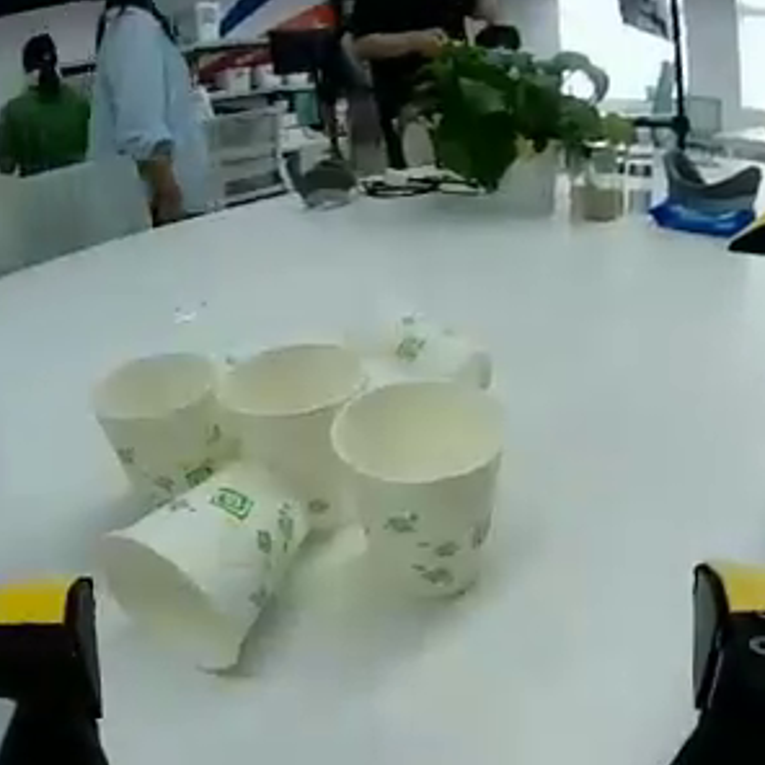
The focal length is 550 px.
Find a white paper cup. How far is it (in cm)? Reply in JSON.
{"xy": [417, 443], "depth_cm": 23.3}
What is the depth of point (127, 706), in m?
0.169
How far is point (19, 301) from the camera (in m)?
0.722
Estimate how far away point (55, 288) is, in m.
0.762
